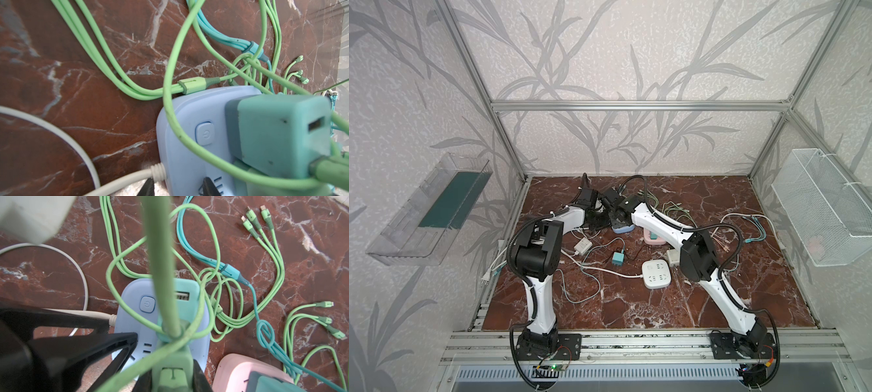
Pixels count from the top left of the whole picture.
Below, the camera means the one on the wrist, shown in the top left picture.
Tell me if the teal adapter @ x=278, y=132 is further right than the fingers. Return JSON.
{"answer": true}
